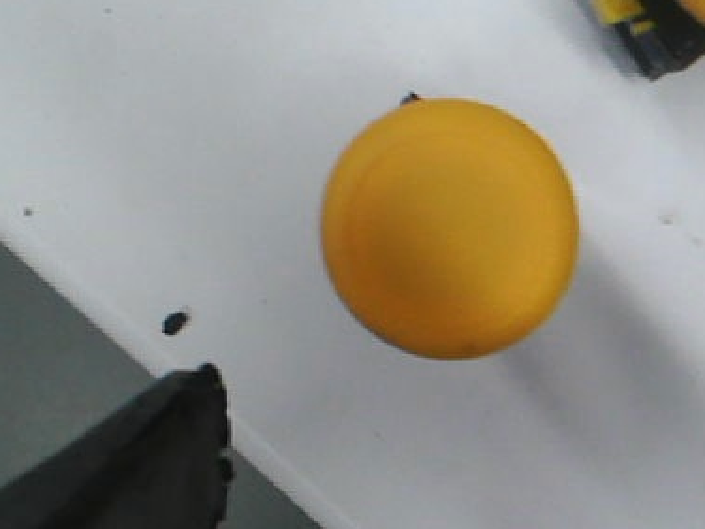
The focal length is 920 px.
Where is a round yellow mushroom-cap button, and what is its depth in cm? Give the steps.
Location: (450, 213)
Edges: (450, 98), (450, 356)
Apparent span = 356 − 98 = 258 px
True span ≈ 3.8 cm
Depth = focal length × true span ÷ apparent span = 920 × 3.8 ÷ 258 = 13.6 cm
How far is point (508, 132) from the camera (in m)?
0.13
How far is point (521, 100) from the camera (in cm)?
20.7
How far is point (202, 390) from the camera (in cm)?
11.2
